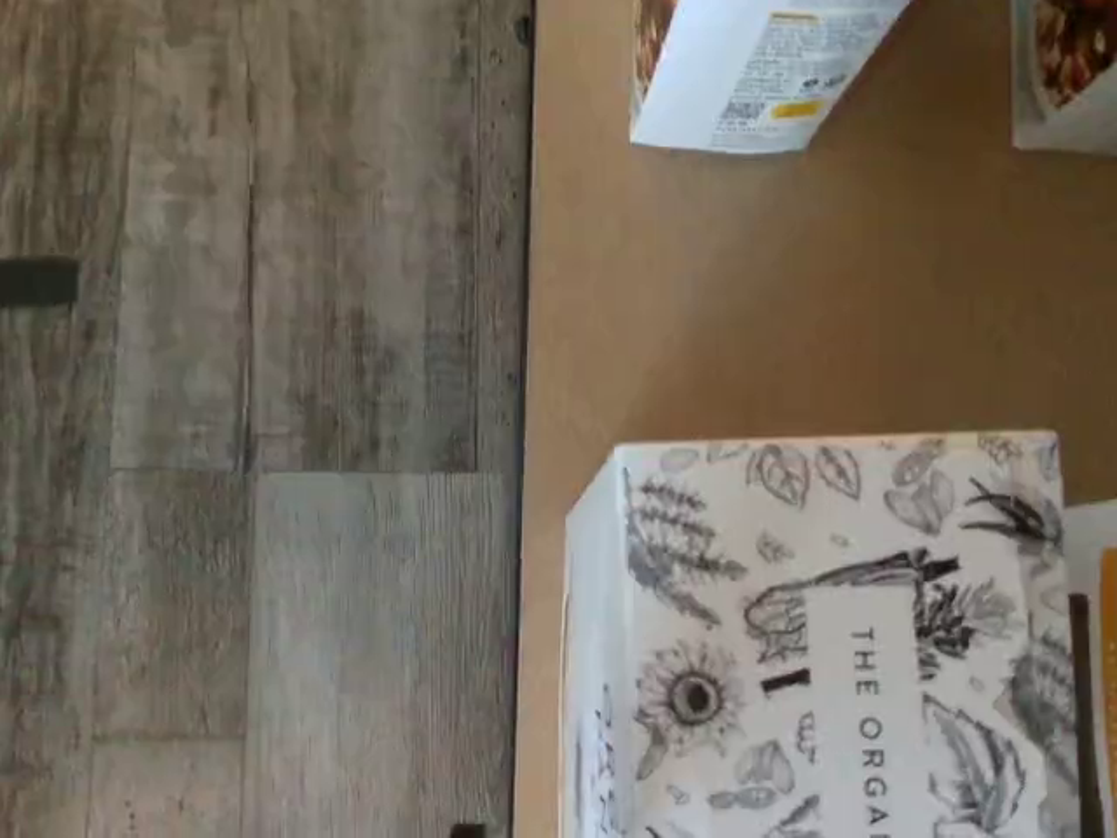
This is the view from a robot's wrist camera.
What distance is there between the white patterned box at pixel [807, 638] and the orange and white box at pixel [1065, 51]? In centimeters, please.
25.3 cm

